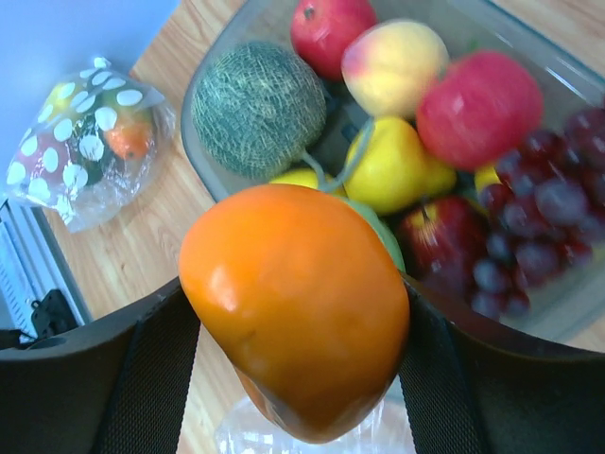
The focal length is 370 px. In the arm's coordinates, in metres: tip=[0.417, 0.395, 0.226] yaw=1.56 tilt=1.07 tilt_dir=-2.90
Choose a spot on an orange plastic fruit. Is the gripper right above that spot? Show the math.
Orange plastic fruit: pixel (293, 283)
Spot straight below the gripper: (295, 275)
Offset right in the picture ≈ 0.025 m
Offset up in the picture ≈ -0.003 m
Picture right, in the arm's axes = (cos(yaw), sin(yaw)) = (cos(1.56), sin(1.56)) = (0.011, 1.000)
Picture up, in the arm's axes = (-sin(yaw), cos(yaw)) = (-1.000, 0.011)
Move = offset right * picture right + offset up * picture up = 0.025 * (0.011, 1.000) + (-0.003) * (-1.000, 0.011) = (0.003, 0.025) m
Target = tip + move = (0.417, 0.395) + (0.003, 0.025) = (0.420, 0.420) m
Length of the move = sqrt(0.003^2 + 0.025^2) = 0.025 m
Lined up (within 0.02 m)? 0.025 >= 0.02, so no
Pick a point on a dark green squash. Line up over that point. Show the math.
Dark green squash: pixel (259, 101)
Spot straight below the gripper: (295, 275)
Offset right in the picture ≈ -0.072 m
Offset up in the picture ≈ 0.133 m
Picture right, in the arm's axes = (cos(yaw), sin(yaw)) = (cos(1.56), sin(1.56)) = (0.011, 1.000)
Picture up, in the arm's axes = (-sin(yaw), cos(yaw)) = (-1.000, 0.011)
Move = offset right * picture right + offset up * picture up = -0.072 * (0.011, 1.000) + 0.133 * (-1.000, 0.011) = (-0.134, -0.071) m
Target = tip + move = (0.417, 0.395) + (-0.134, -0.071) = (0.283, 0.324) m
Length of the move = sqrt((-0.134)^2 + (-0.071)^2) = 0.152 m
Lined up before moving (within 0.02 m)? 0.152 >= 0.02, so no
